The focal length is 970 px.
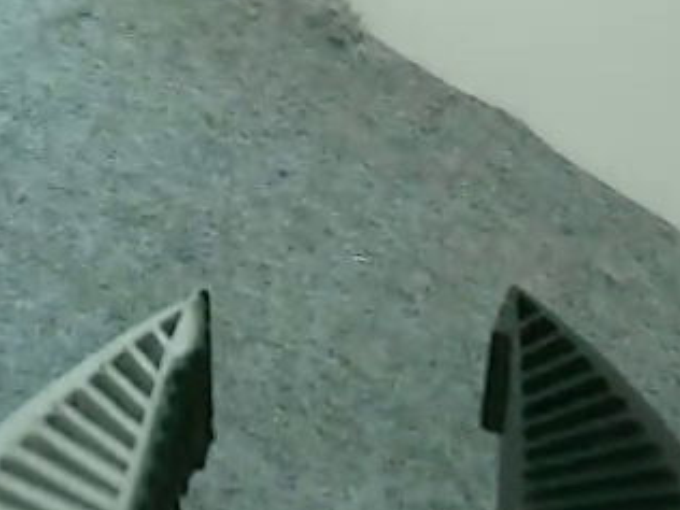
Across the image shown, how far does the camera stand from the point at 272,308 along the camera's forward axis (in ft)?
1.121

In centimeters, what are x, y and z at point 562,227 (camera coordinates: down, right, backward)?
(-1.3, 10.0, -44.0)

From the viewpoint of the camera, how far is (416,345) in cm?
35.4

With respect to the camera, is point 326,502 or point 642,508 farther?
point 326,502

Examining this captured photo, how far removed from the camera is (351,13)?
1.617 feet

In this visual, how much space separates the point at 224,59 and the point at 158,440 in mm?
355

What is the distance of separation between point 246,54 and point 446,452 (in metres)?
0.217

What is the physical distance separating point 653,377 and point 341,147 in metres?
0.159

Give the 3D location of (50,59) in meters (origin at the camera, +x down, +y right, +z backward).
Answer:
(-0.081, -0.120, -0.396)

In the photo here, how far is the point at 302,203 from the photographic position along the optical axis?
38.8cm

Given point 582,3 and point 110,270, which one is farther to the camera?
point 582,3

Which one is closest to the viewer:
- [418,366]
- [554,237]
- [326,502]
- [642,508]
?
[642,508]

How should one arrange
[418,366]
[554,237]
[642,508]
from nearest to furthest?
[642,508] < [418,366] < [554,237]

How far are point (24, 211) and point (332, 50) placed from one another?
199 mm

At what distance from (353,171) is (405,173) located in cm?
2.6

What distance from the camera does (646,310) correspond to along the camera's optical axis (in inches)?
16.49

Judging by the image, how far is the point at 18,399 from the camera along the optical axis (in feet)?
0.920

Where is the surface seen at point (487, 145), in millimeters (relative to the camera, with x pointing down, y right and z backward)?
(-53, 71, -465)

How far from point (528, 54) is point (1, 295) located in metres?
0.282

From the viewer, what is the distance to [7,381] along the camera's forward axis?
0.284m

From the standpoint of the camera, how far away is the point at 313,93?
445 millimetres

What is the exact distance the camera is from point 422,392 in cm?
33.9

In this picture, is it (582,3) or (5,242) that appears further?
(582,3)
